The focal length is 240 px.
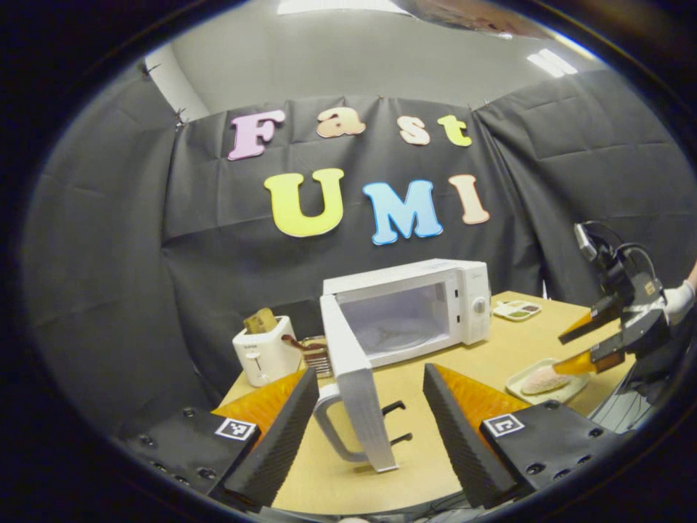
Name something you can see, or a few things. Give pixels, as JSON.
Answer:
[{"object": "microwave door", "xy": [357, 381]}]

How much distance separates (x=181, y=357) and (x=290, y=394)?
92.7 centimetres

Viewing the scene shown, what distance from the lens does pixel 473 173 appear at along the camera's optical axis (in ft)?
3.774

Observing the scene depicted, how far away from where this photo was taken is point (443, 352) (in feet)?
2.009

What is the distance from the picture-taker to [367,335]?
0.784 m

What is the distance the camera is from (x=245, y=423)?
0.070m

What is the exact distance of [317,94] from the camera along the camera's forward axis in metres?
1.067

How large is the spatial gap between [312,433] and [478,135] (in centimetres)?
186.7

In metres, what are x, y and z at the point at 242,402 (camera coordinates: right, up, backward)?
(-0.059, -0.084, -0.092)

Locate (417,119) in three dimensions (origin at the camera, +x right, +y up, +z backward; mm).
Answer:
(399, 1000, -1134)

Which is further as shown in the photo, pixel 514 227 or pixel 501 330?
pixel 514 227

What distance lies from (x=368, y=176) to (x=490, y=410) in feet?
3.664

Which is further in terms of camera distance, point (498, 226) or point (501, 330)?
point (498, 226)

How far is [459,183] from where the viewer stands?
112.2 centimetres

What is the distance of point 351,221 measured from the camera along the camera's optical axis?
3.330ft

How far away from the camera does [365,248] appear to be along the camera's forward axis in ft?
3.358

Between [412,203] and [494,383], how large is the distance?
946mm

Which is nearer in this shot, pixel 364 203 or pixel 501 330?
pixel 501 330
